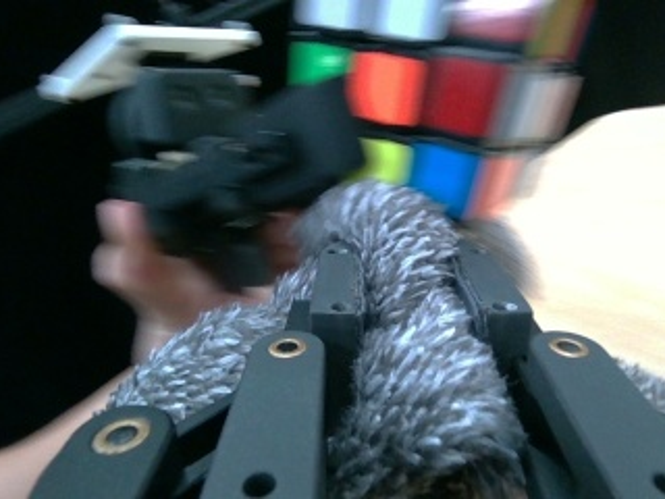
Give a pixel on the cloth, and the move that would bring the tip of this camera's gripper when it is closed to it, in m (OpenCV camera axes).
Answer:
[404,344], offset (-0.005, 0.010, -0.036)

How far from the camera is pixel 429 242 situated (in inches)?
3.56

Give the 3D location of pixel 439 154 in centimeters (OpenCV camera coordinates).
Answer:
(2.5, -2.2, 10.5)

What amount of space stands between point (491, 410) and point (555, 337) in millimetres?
17

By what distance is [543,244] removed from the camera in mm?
385

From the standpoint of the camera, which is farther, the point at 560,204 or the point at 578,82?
the point at 578,82

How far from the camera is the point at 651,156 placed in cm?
41.9

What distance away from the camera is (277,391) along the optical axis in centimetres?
6.3

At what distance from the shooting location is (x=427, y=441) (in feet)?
0.22

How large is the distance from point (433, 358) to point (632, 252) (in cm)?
31.7

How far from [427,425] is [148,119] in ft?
0.55

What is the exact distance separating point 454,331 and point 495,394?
0.040 ft

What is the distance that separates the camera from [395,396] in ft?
0.23

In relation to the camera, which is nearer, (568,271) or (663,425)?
(663,425)

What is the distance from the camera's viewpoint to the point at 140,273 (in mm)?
154

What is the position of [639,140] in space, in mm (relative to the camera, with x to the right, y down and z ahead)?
(332, -118, 463)

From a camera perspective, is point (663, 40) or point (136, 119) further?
point (663, 40)

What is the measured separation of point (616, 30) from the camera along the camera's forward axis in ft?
3.81
